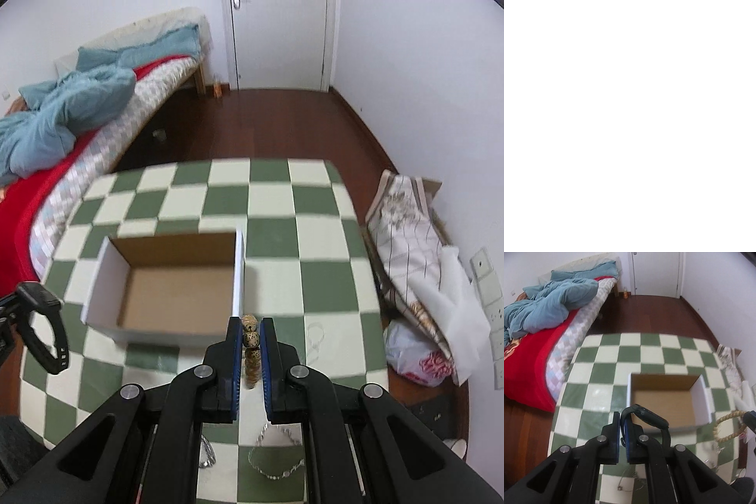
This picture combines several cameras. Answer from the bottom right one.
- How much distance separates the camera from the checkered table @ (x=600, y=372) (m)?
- Roughly 0.36 m.
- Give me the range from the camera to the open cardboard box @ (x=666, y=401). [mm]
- Roughly 301 mm.
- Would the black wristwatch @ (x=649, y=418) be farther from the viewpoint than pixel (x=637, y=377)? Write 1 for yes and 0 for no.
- 0
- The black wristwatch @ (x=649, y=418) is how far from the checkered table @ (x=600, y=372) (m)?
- Roughly 0.29 m.
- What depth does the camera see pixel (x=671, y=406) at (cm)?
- Roughly 29 cm.
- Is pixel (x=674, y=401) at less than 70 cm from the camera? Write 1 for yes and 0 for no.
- 1
